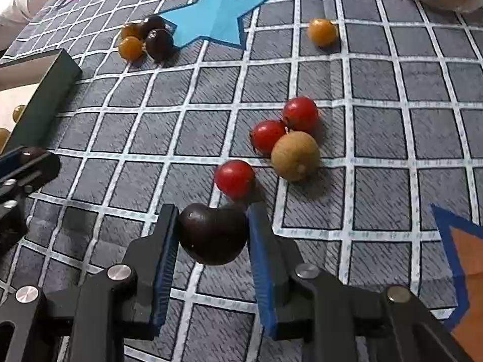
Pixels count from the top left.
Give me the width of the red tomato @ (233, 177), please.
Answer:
Approximately 2.1 cm
